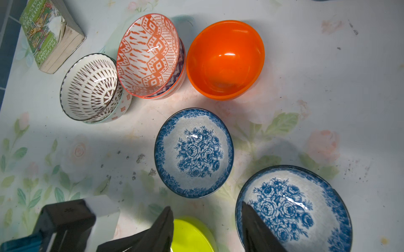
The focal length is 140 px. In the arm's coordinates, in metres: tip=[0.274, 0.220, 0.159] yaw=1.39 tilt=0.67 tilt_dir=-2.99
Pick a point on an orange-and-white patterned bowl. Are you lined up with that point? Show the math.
Orange-and-white patterned bowl: pixel (149, 54)
Going straight down, the gripper lands at: (222, 184)
Gap right in the picture ≈ -0.132 m
Gap up in the picture ≈ 0.203 m
Picture right, in the arm's axes = (cos(yaw), sin(yaw)) = (cos(1.39), sin(1.39)) = (0.180, 0.984)
Picture up, in the arm's axes = (-sin(yaw), cos(yaw)) = (-0.984, 0.180)
Move = gap right * picture right + gap up * picture up = -0.132 * (0.180, 0.984) + 0.203 * (-0.984, 0.180) = (-0.224, -0.093) m
Goal = tip + move = (0.274, 0.220) + (-0.224, -0.093) = (0.050, 0.127) m
Distance to move = sqrt((-0.224)^2 + (-0.093)^2) = 0.243 m
Lined up (within 0.02 m)? 0.243 >= 0.02, so no
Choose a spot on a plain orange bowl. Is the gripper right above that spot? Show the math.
Plain orange bowl: pixel (225, 58)
Going straight down, the gripper lands at: (222, 184)
Gap right in the picture ≈ 0.003 m
Gap up in the picture ≈ 0.190 m
Picture right, in the arm's axes = (cos(yaw), sin(yaw)) = (cos(1.39), sin(1.39)) = (0.180, 0.984)
Picture up, in the arm's axes = (-sin(yaw), cos(yaw)) = (-0.984, 0.180)
Move = gap right * picture right + gap up * picture up = 0.003 * (0.180, 0.984) + 0.190 * (-0.984, 0.180) = (-0.186, 0.037) m
Goal = tip + move = (0.274, 0.220) + (-0.186, 0.037) = (0.088, 0.257) m
Distance to move = sqrt((-0.186)^2 + 0.037^2) = 0.190 m
Lined up (within 0.02 m)? 0.190 >= 0.02, so no
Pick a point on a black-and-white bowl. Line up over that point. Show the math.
Black-and-white bowl: pixel (92, 87)
Going straight down, the gripper lands at: (222, 184)
Gap right in the picture ≈ -0.259 m
Gap up in the picture ≈ 0.158 m
Picture right, in the arm's axes = (cos(yaw), sin(yaw)) = (cos(1.39), sin(1.39)) = (0.180, 0.984)
Picture up, in the arm's axes = (-sin(yaw), cos(yaw)) = (-0.984, 0.180)
Move = gap right * picture right + gap up * picture up = -0.259 * (0.180, 0.984) + 0.158 * (-0.984, 0.180) = (-0.202, -0.226) m
Goal = tip + move = (0.274, 0.220) + (-0.202, -0.226) = (0.072, -0.006) m
Distance to move = sqrt((-0.202)^2 + (-0.226)^2) = 0.303 m
Already lined up (within 0.02 m)? 0.303 >= 0.02, so no
